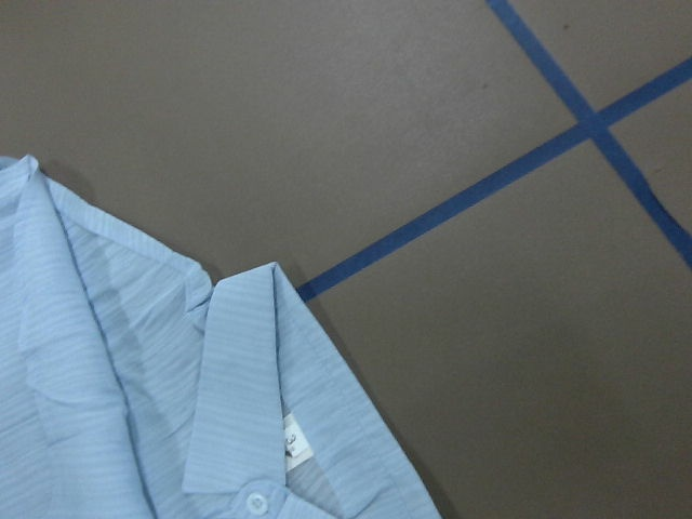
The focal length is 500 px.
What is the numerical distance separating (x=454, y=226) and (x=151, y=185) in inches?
7.62

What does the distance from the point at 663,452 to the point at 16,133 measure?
1.453 feet

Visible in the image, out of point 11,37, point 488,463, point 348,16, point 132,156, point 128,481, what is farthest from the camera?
point 11,37

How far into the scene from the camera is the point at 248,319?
28.1 centimetres

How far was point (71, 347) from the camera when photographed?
308mm

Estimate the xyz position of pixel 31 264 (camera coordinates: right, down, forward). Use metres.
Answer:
(-0.210, 0.004, 0.332)

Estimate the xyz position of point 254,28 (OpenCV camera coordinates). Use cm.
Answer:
(-6.0, -15.0, 32.6)

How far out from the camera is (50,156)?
347mm

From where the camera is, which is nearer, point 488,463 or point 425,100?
point 488,463

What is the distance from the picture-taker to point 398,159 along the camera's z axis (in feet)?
0.930

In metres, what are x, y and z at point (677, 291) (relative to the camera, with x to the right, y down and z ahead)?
(0.159, 0.016, 0.240)

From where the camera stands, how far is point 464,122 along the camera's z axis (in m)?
0.279

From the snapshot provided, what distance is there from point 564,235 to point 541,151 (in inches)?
1.85

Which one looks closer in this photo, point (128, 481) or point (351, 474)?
point (351, 474)

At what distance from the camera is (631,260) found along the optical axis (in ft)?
0.810

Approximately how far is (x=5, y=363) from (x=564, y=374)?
1.106 ft

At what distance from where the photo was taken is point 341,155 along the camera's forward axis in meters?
0.293

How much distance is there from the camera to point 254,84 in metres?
0.317

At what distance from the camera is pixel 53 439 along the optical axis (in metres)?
0.300

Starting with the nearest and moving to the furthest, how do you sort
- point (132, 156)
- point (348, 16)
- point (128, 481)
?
point (128, 481) < point (348, 16) < point (132, 156)

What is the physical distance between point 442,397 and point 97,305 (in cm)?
21.8

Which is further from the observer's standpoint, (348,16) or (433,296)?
(348,16)

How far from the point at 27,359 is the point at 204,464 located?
140 millimetres
